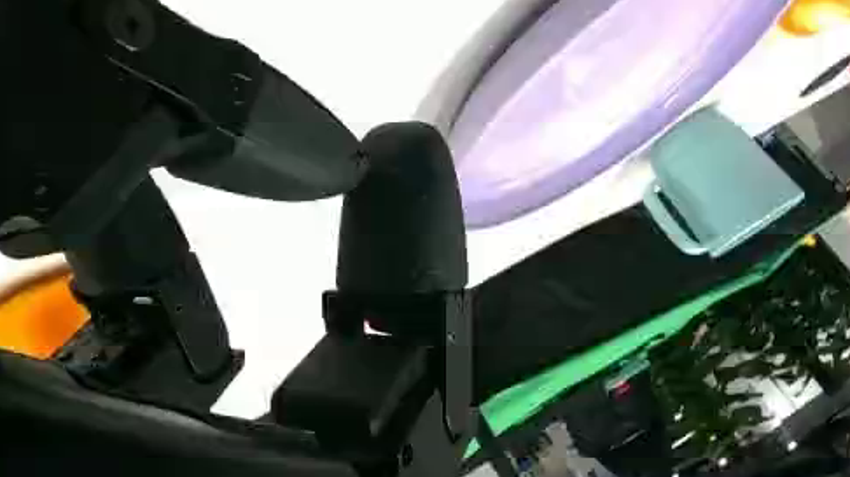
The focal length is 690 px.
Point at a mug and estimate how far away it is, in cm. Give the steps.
Position in the image: (714, 187)
Endpoints: (662, 231), (758, 145)
Size in the image = √((758 − 662)² + (231 − 145)²) = 129 px
Real size ≈ 9.1 cm
Distance = focal length × real size ÷ size in the image = 690 × 9.1 ÷ 129 = 48.7 cm
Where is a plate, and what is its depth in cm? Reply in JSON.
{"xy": [634, 46], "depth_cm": 33.5}
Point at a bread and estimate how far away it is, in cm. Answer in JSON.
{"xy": [25, 311], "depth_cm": 23.8}
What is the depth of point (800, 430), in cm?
436.0
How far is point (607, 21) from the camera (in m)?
0.30
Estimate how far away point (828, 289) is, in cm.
386.8
